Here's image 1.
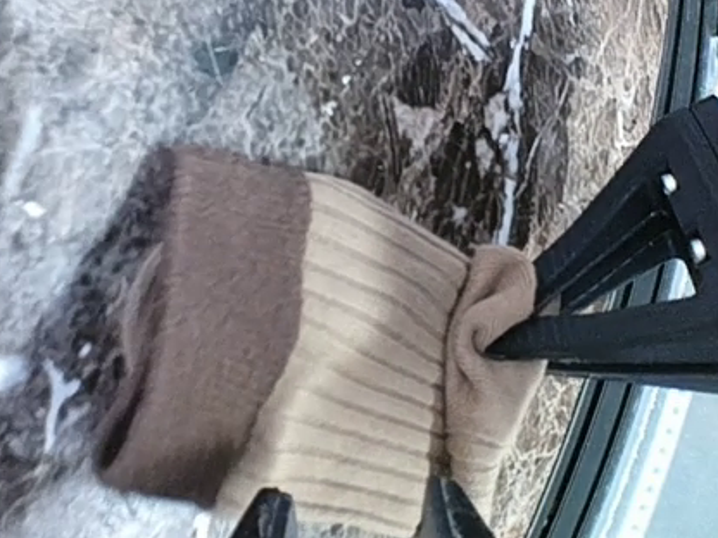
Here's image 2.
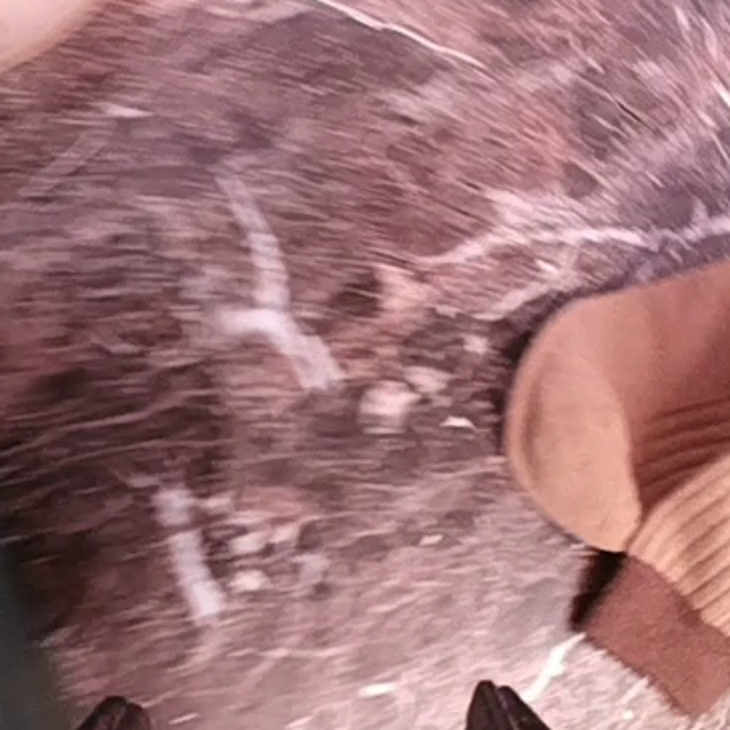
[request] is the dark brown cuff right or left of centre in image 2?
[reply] right
